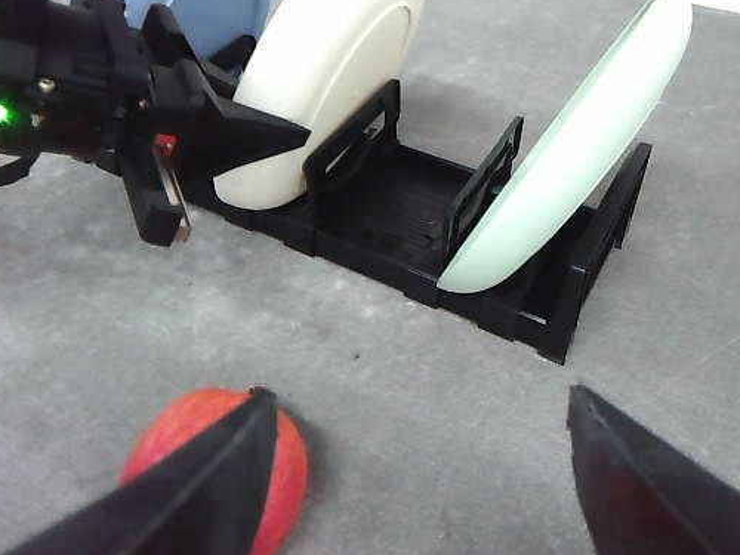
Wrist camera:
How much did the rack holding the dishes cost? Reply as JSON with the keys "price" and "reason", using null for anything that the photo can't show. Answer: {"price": null, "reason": "The photo shows the rack but nothing that indicates its price."}
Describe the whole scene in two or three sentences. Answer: A slotted rack holding two pale dishes stands on a grey surface, with a black robotic gripper reaching in from the left. A round red fruit-like object sits in the lower left, partly hidden by a dark, blurry gripper finger, and a second finger shows at the lower right. Part of a blue object is visible at the top left.
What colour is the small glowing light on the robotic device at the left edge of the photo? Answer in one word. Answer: Green
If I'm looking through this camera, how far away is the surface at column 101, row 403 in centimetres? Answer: Roughly 38.0 cm from the viewpoint.
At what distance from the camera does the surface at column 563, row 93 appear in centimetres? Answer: The surface at column 563, row 93 sits about 55.2 cm away.
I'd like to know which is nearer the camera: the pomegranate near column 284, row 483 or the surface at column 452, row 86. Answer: The closer one is the pomegranate near column 284, row 483.
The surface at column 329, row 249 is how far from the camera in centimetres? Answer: 43.3 cm or so.
